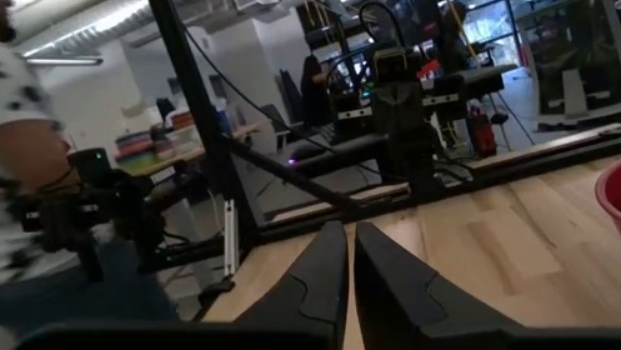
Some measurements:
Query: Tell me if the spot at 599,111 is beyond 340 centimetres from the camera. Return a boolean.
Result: False
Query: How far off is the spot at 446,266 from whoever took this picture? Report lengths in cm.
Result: 50.8 centimetres.
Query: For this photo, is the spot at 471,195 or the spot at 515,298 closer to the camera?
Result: The spot at 515,298.
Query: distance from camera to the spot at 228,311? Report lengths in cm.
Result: 56.2 centimetres.
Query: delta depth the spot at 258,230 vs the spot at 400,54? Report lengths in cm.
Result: 16.1 centimetres.
